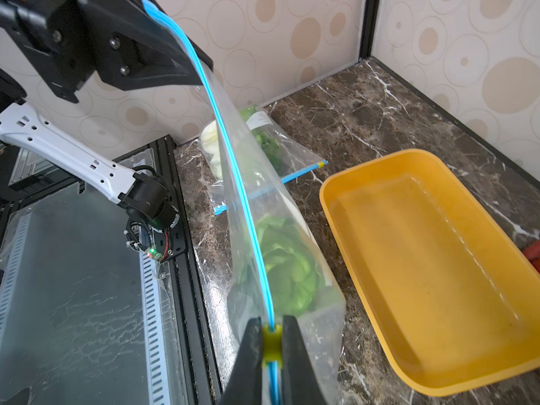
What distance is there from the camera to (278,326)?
0.296 feet

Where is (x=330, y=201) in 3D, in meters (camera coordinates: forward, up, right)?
(0.503, 0.002, 0.134)

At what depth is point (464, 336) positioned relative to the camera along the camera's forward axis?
36.2 centimetres

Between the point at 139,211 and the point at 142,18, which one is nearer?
the point at 142,18

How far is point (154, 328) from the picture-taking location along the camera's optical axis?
461 mm

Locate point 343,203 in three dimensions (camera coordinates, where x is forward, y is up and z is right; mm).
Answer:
(513, -2, 167)

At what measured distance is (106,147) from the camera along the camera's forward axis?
710mm

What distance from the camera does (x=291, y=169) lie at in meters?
0.503

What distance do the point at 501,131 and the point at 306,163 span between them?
453mm

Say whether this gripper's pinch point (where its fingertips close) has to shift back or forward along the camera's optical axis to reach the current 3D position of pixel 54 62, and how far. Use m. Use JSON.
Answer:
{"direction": "forward", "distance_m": 0.047}

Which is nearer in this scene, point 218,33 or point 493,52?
point 493,52

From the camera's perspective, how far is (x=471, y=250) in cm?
41.2

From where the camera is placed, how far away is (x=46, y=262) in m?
0.595

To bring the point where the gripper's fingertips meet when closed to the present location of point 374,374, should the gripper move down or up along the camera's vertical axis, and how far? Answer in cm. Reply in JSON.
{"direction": "down", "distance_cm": 20.8}

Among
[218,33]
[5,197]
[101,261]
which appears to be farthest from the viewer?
[5,197]

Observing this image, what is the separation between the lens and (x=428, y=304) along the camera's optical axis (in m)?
0.392

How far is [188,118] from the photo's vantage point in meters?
0.741

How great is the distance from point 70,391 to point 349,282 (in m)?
0.566

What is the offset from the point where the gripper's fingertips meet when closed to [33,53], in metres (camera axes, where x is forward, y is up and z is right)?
(0.043, 0.134, -0.146)

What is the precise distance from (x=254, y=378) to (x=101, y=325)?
1.919ft

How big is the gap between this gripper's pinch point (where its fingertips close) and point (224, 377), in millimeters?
395

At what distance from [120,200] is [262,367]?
1.530 feet

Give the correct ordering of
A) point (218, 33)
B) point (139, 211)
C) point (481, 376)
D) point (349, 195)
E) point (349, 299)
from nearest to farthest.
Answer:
point (481, 376) < point (349, 299) < point (139, 211) < point (349, 195) < point (218, 33)

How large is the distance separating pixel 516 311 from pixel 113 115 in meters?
0.974

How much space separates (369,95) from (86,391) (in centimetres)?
92.7

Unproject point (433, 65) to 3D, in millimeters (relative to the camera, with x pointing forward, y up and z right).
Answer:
(598, 342, 436)
